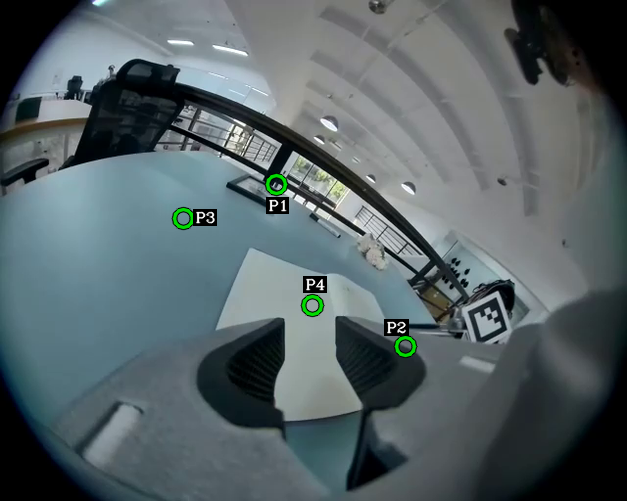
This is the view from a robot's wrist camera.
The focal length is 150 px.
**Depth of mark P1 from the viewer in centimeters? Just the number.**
71.3

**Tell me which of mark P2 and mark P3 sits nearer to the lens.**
mark P2

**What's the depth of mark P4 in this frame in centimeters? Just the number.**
19.5

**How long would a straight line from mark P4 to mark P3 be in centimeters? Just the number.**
23.1

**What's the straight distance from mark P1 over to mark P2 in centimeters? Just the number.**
78.5

